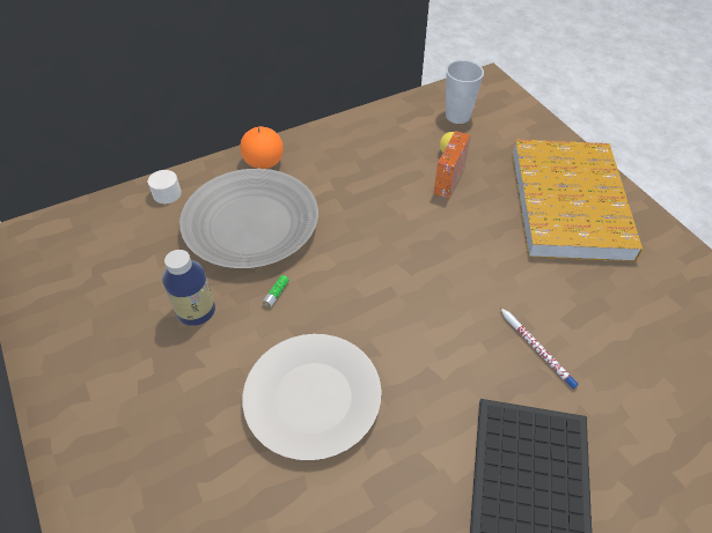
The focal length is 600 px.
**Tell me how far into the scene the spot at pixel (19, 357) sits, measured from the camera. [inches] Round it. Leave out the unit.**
31

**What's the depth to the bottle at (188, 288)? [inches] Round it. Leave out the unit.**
30

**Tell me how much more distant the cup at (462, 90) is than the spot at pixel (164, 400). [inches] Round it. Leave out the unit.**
11

